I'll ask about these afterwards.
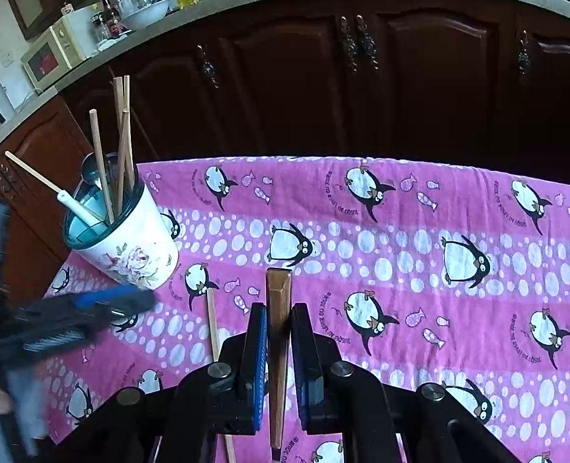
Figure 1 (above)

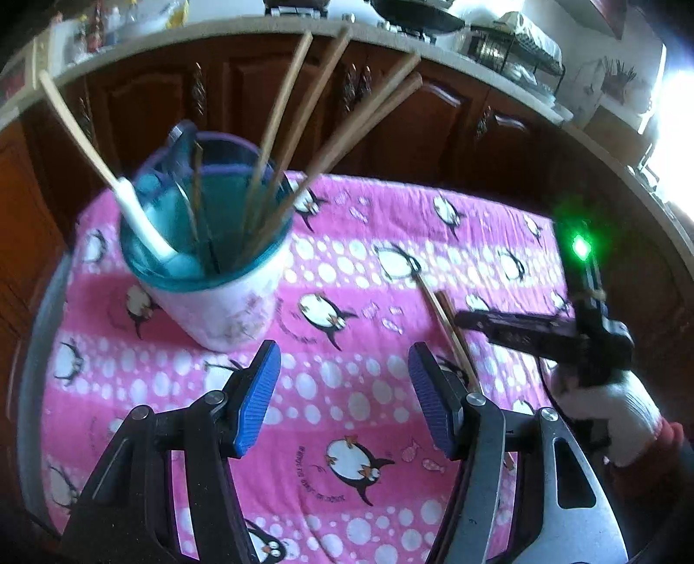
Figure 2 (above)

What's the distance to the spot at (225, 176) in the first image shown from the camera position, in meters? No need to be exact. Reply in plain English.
Roughly 0.38 metres from the viewpoint.
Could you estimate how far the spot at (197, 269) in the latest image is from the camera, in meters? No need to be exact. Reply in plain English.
Around 0.19 metres.
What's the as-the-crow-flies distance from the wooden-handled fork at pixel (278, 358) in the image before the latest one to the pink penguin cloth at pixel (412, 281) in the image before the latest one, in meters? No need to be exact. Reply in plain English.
~0.19 metres
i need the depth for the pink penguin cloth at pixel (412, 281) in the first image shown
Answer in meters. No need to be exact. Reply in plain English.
The depth is 0.26 metres.
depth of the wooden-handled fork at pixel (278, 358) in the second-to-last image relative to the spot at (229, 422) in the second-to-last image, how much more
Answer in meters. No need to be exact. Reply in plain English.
Depth difference is 0.06 metres.
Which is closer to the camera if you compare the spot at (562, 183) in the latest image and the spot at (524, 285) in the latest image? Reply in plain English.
The spot at (524, 285) in the latest image is nearer the lens.
